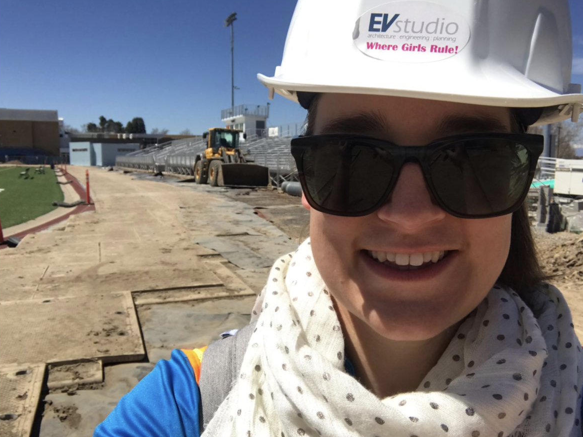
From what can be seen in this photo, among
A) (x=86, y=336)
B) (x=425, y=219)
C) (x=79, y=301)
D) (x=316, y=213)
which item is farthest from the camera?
(x=79, y=301)

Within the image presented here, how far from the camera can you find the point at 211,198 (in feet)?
53.7

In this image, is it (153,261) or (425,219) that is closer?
(425,219)

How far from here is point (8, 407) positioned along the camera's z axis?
2.99 metres

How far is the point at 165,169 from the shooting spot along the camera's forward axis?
4340 cm

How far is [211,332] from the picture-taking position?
14.3 feet

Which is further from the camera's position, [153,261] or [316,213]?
[153,261]

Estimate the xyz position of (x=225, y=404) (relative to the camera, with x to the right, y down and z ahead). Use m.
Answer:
(-0.18, 0.51, 1.20)

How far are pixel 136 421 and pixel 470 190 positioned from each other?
1073mm

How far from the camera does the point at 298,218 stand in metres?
12.0

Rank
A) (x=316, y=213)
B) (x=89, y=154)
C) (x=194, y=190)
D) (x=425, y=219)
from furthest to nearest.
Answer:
(x=89, y=154) → (x=194, y=190) → (x=316, y=213) → (x=425, y=219)

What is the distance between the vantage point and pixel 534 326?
3.97ft

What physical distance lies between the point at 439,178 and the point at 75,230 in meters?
9.82

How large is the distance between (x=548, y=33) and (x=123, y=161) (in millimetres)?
65592

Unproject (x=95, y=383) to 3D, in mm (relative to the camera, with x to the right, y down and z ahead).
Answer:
(-1508, 1270, 3387)

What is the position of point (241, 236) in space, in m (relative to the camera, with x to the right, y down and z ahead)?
(-1.05, 0.37, 9.18)

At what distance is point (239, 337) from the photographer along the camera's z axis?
4.63 feet

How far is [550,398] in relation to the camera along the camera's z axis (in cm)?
113

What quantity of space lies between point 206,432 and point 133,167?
59.7m

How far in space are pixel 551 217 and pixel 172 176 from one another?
29939 mm

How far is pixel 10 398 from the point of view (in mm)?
3079

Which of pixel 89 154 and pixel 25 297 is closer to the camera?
pixel 25 297

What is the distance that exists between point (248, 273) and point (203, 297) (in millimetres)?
1187
